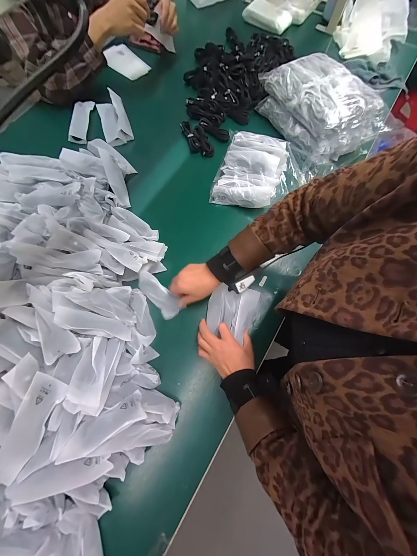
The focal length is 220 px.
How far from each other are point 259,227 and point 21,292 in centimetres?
45.3

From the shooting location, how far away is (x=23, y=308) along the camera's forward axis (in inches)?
15.67

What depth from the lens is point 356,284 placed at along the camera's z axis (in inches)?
8.30

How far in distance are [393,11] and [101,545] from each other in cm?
170.9

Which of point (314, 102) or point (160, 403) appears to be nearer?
point (160, 403)

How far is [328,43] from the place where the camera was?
821 millimetres

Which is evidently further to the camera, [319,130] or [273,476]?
[319,130]

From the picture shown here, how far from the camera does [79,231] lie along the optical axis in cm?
50.1

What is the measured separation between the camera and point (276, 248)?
39.0 centimetres

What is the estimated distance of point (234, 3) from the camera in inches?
33.32

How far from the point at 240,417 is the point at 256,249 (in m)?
0.286

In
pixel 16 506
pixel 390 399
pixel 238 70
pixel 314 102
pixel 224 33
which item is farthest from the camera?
pixel 224 33

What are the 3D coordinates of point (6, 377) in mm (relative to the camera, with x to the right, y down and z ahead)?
(-317, 157, 340)

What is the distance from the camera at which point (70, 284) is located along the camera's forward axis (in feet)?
1.431

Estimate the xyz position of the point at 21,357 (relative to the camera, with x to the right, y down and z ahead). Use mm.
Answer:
(-328, 139, 380)

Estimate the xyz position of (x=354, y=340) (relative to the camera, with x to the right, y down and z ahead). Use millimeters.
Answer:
(135, 57, 200)

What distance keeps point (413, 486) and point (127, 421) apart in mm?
397

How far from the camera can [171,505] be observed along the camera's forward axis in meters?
0.407

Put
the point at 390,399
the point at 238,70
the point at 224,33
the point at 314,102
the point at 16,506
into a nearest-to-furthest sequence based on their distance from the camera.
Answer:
the point at 390,399, the point at 16,506, the point at 314,102, the point at 238,70, the point at 224,33

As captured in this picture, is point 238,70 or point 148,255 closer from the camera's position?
point 148,255

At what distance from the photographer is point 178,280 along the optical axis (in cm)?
45.4

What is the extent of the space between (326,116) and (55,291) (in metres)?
0.732

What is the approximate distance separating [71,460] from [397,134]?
2.032 meters
